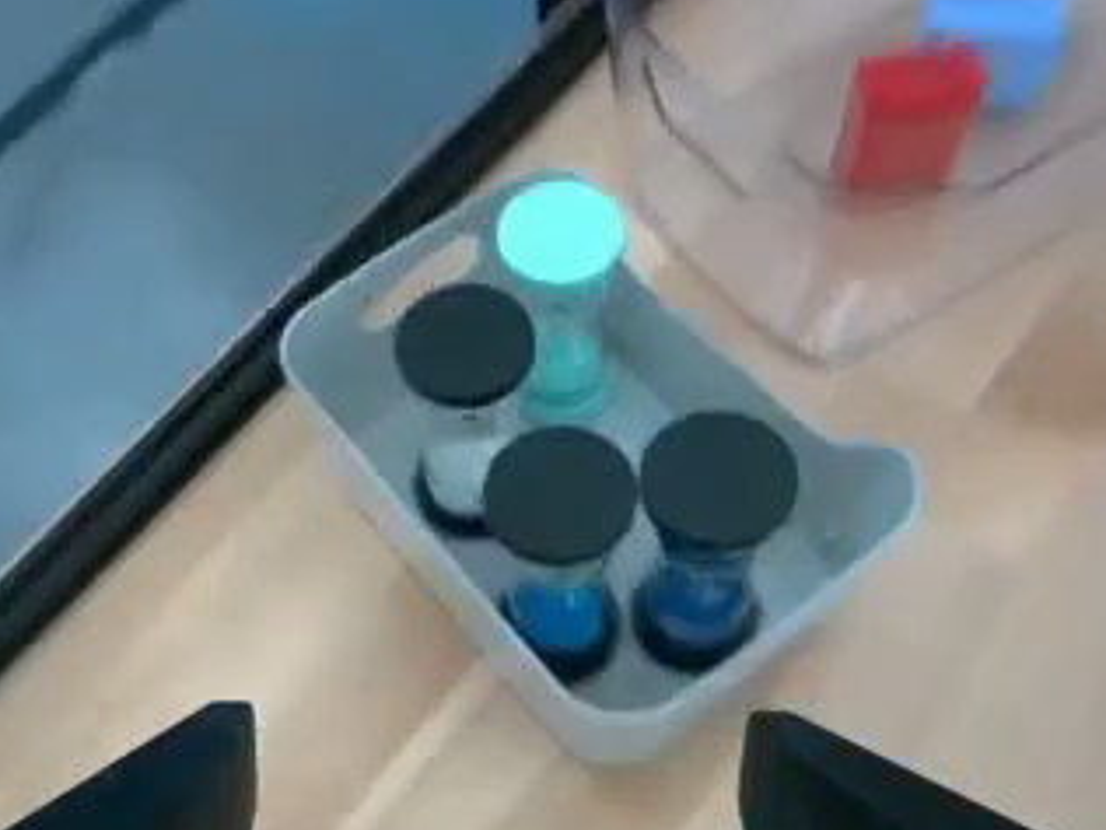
teleop here, will the dark round cap located at 561,478 fit between the pads at 1 inch open? (Y/N) N
